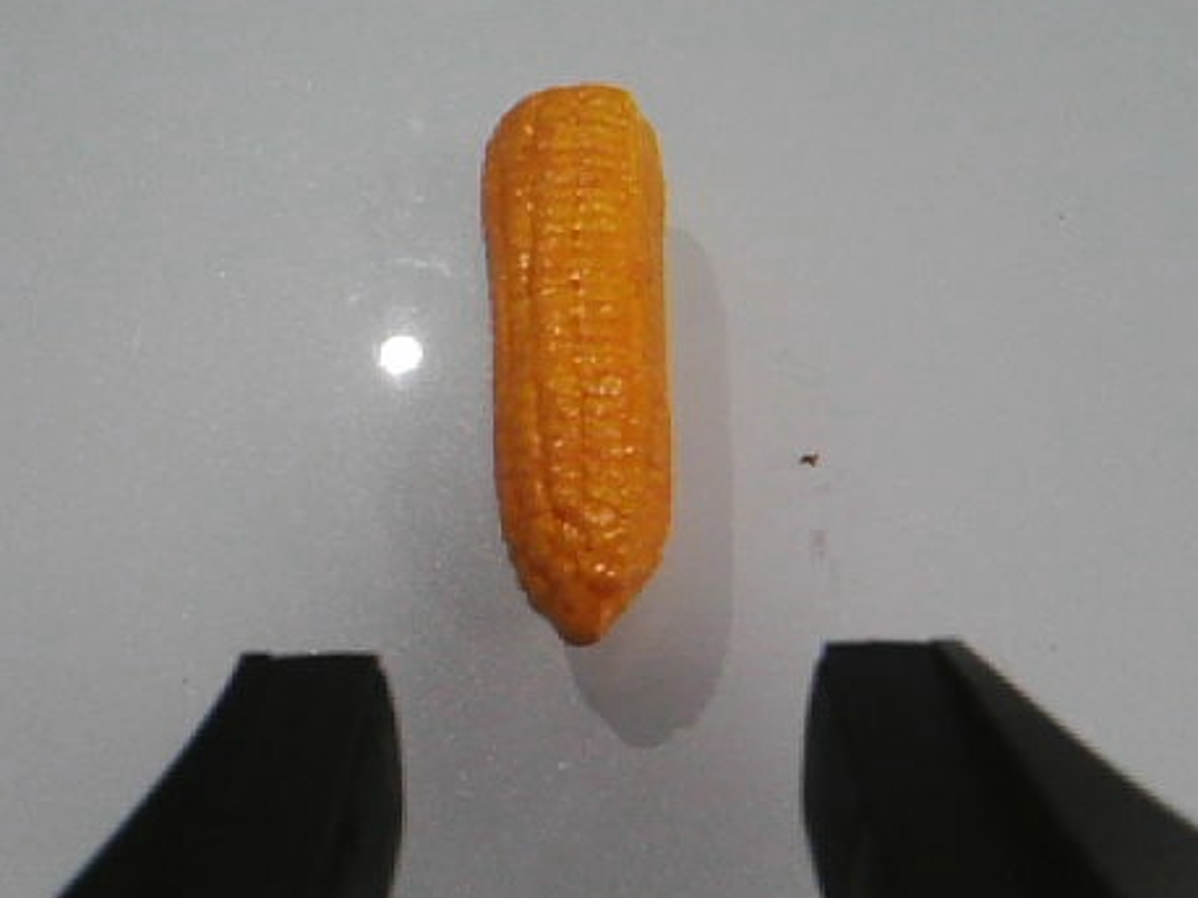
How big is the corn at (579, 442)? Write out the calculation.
True size ≈ 13.1 cm
Endpoints: (570, 87), (585, 643)
Apparent size = √((585 − 570)² + (643 − 87)²) = 556 px
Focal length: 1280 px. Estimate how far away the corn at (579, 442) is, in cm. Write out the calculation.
Depth = focal length × true size / apparent size = 1280 × 13.1 / 556 = 30.2 cm
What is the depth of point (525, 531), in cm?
27.0
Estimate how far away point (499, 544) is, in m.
0.303
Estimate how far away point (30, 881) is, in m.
0.280
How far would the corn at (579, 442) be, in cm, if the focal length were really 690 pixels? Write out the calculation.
Depth = focal length × true size / apparent size = 690 × 13.1 / 556 = 16.3 cm
